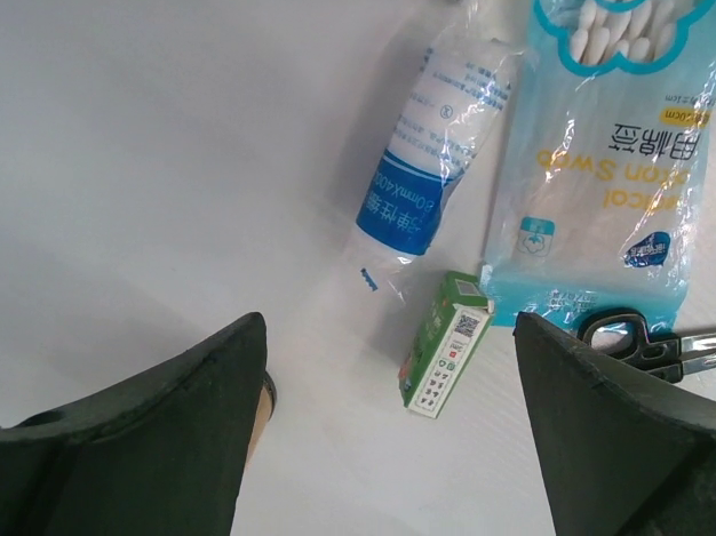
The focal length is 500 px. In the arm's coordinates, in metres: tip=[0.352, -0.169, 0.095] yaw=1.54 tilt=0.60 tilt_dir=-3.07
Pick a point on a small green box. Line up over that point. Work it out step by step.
Small green box: at (459, 318)
Where the gripper would land: (400, 270)
Error right in the image ≈ 0.024 m
Error up in the image ≈ -0.019 m
Image right, in the arm's axes = (cos(yaw), sin(yaw)) = (cos(1.54), sin(1.54)) = (0.031, 1.000)
Image up, in the arm's axes = (-sin(yaw), cos(yaw)) = (-1.000, 0.031)
Move = error right · image right + error up · image up = 0.024 · (0.031, 1.000) + (-0.019) · (-1.000, 0.031) = (0.020, 0.023) m
Target = tip + move = (0.352, -0.169) + (0.020, 0.023) = (0.372, -0.146) m
Distance to move = √(0.020² + 0.023²) = 0.030 m
Lined up to begin with (within 0.02 m)? 0.030 ≥ 0.02, so no
